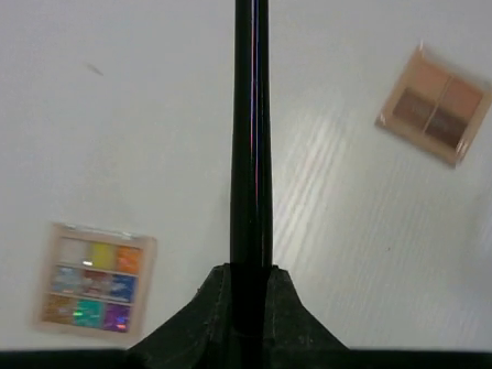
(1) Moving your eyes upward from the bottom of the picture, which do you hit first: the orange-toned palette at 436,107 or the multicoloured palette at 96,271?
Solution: the multicoloured palette
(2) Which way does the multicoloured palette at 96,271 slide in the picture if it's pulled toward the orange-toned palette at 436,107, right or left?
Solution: right
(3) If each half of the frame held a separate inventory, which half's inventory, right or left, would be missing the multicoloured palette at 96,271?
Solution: right
